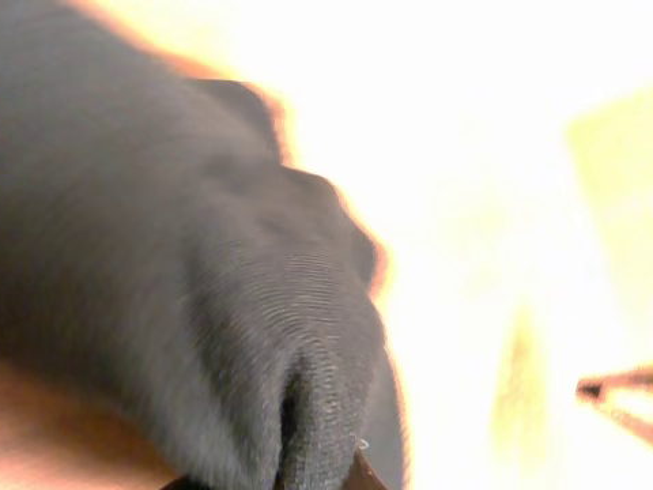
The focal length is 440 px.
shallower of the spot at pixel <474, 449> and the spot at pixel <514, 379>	the spot at pixel <474, 449>
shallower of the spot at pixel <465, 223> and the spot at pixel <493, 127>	the spot at pixel <465, 223>
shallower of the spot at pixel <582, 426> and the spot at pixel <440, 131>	the spot at pixel <440, 131>
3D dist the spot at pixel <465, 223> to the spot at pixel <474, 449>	20.2 cm
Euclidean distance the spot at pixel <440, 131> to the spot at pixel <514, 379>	25.3 cm
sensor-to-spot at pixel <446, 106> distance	46.5 cm
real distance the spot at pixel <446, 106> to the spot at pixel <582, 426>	39.4 cm
